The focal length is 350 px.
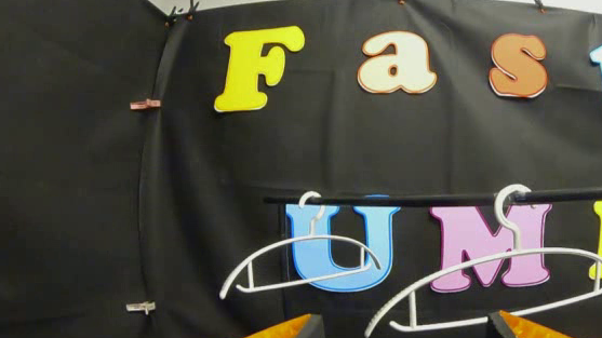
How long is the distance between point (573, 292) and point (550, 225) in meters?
0.260

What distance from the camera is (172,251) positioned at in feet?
3.429

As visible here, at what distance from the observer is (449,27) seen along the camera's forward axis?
94.9 cm

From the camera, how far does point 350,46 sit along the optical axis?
1021 millimetres

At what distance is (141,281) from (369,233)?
2.525ft

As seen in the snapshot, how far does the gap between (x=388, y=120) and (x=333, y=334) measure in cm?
73.0

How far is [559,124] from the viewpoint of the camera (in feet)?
2.636

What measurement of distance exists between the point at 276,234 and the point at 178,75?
28.05 inches

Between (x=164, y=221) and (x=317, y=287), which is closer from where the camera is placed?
(x=317, y=287)

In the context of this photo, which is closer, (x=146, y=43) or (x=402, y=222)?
(x=402, y=222)

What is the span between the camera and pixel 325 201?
2.066 feet

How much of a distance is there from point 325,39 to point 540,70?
2.313 feet

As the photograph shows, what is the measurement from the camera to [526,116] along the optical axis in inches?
33.13

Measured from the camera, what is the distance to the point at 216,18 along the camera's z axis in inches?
46.02

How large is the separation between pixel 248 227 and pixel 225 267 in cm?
16.3

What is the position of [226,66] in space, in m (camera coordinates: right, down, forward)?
(-0.271, -0.382, 1.115)

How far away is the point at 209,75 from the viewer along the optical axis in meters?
1.124

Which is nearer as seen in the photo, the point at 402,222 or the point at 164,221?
the point at 402,222

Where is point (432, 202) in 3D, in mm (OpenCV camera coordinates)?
(179, 54, 446)

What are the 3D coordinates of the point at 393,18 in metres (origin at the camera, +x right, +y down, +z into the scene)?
(0.275, -0.559, 1.001)

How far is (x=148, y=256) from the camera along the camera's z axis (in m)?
1.032
